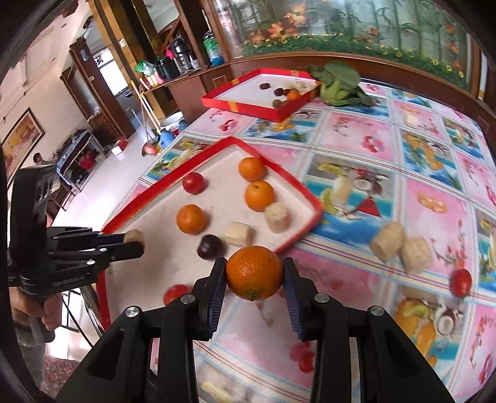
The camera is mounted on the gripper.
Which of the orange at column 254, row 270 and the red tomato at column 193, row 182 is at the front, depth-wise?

orange

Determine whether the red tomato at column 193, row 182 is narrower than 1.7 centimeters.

Nope.

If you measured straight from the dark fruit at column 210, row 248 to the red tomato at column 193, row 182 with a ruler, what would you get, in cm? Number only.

11

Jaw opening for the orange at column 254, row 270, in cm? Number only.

3

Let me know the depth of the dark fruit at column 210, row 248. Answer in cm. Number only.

19

